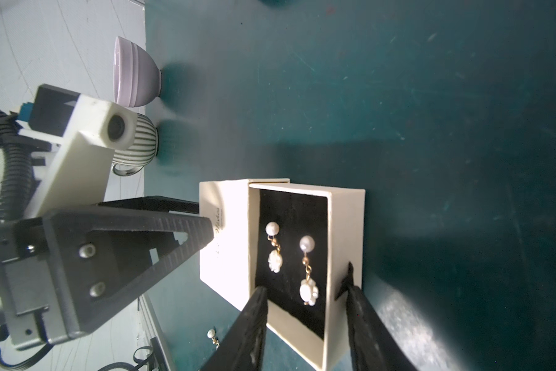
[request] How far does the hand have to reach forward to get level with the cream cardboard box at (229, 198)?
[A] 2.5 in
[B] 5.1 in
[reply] [A]
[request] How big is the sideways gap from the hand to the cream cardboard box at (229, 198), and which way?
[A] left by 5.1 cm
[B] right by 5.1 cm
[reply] [A]
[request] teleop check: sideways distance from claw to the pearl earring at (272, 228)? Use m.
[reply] left by 0.018 m
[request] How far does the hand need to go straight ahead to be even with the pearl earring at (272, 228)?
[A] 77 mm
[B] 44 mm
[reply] [B]
